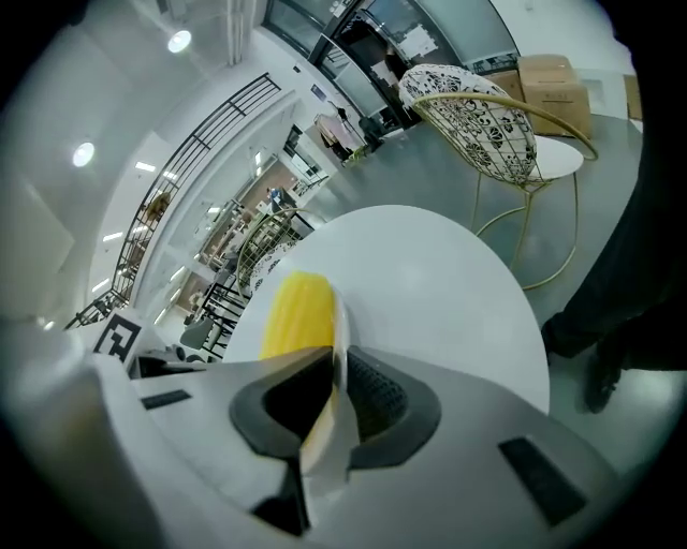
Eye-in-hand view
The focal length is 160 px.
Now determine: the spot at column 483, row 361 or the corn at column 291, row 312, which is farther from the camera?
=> Farther: the corn at column 291, row 312
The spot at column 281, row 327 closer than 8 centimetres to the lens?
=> No.
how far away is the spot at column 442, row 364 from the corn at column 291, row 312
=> Looks like 10.5 centimetres.
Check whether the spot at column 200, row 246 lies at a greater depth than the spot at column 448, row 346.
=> Yes.
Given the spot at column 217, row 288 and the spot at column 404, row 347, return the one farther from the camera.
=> I think the spot at column 217, row 288.
